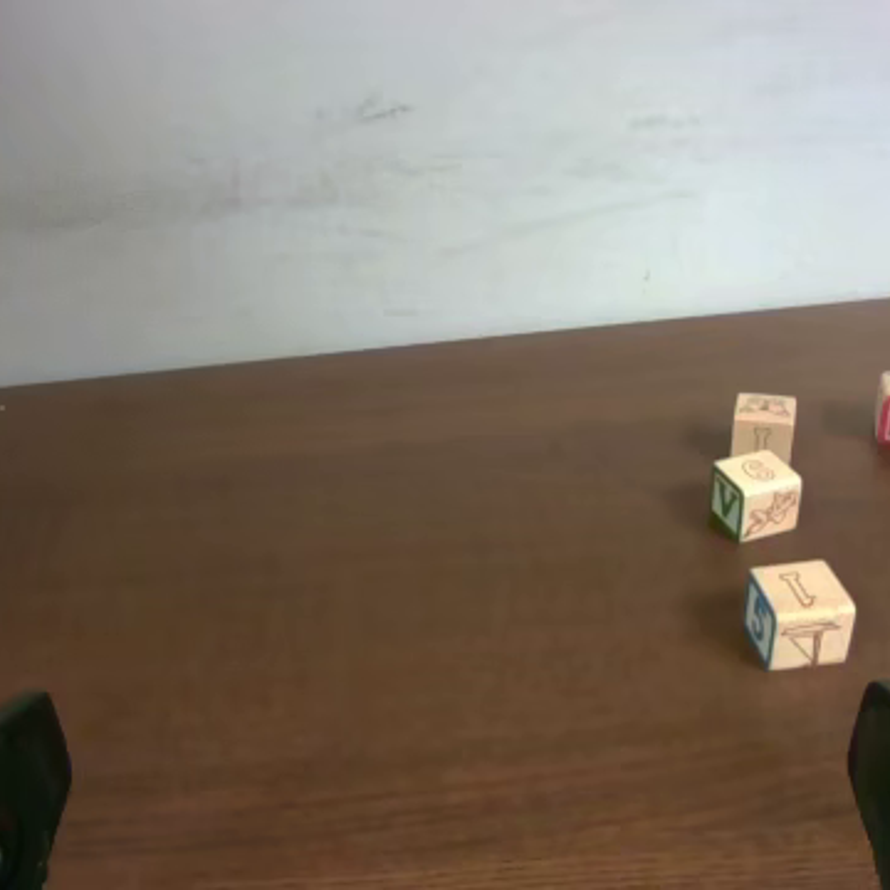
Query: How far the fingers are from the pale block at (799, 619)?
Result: About 25.3 cm straight-line.
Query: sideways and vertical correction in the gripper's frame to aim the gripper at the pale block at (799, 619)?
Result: It's 13.0 cm right and 12.3 cm down.
